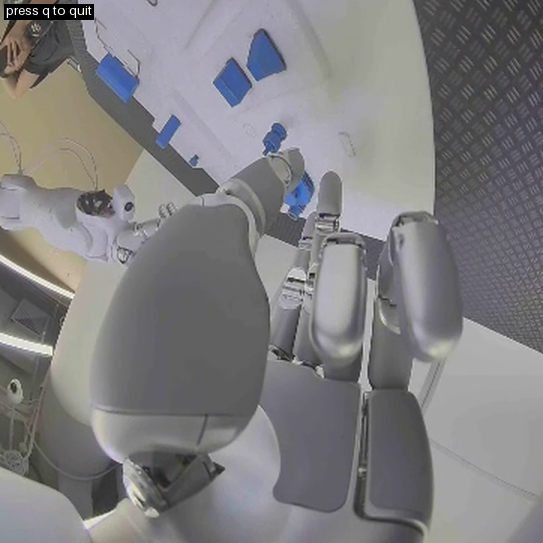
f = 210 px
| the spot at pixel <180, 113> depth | 19.9 centimetres |
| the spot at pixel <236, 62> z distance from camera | 10.7 centimetres |
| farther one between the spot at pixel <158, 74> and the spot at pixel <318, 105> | the spot at pixel <158, 74> |
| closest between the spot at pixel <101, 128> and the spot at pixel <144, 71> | the spot at pixel <144, 71> |
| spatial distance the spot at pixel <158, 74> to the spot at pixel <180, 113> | 4.8 centimetres |
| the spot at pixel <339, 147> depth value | 13.9 centimetres |
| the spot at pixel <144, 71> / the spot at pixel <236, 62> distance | 17.0 centimetres |
